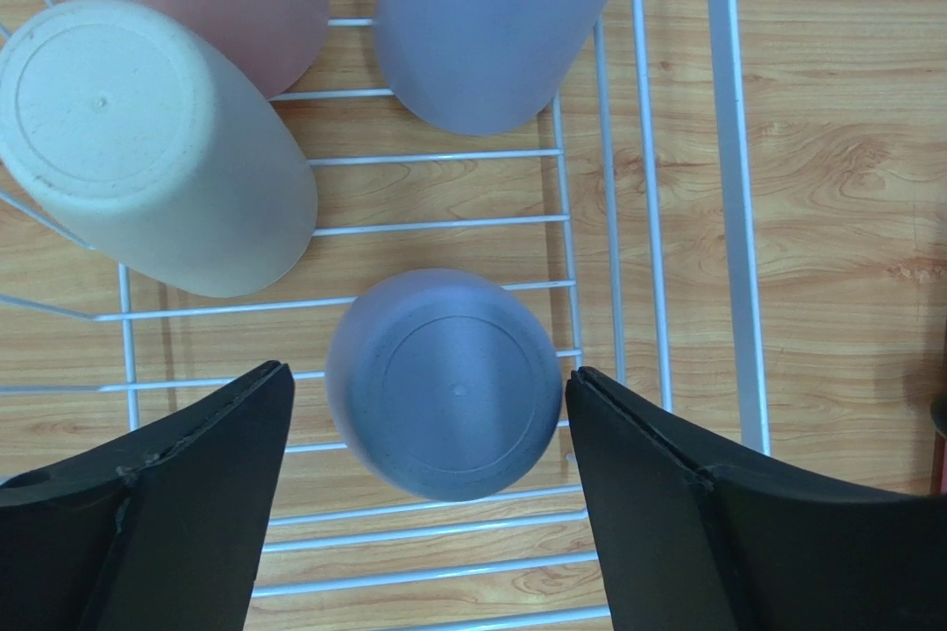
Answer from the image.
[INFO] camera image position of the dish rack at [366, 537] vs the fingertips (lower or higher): lower
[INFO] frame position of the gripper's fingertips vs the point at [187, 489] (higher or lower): higher
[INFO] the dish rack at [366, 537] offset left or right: left 0.03 m
